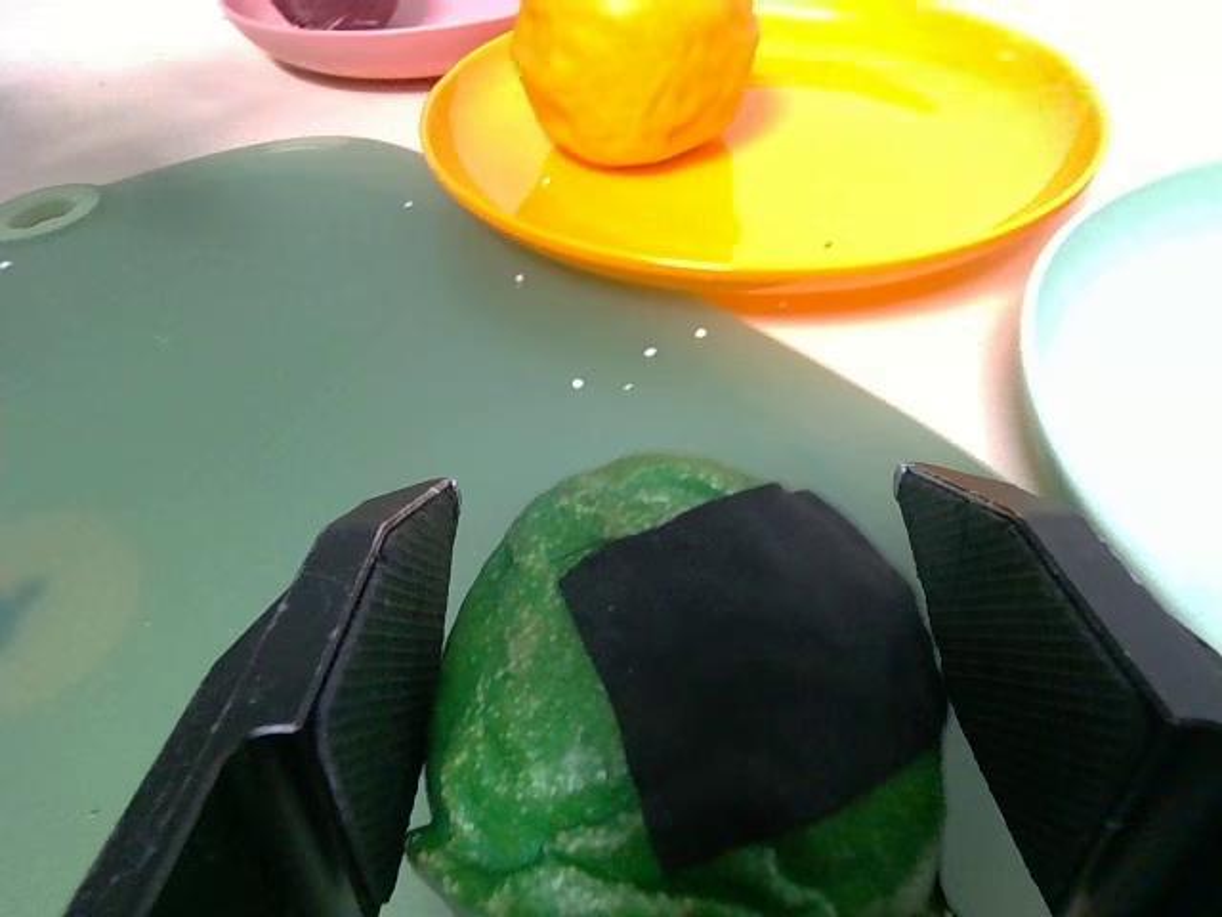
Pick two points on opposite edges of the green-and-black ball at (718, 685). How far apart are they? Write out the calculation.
True span ~ 5.0 cm
Edges: (442, 685), (934, 685)
Apparent span = 934 - 442 = 492 px
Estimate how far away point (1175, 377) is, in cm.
15.1
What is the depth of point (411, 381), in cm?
17.0
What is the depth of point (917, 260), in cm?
16.3
